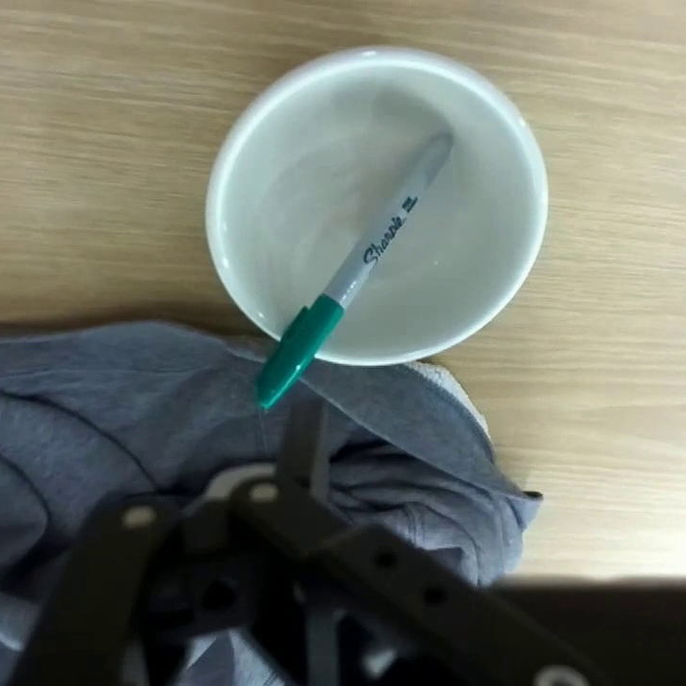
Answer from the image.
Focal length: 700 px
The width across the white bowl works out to 130 mm.
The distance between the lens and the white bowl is 297 mm.
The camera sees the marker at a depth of 287 mm.
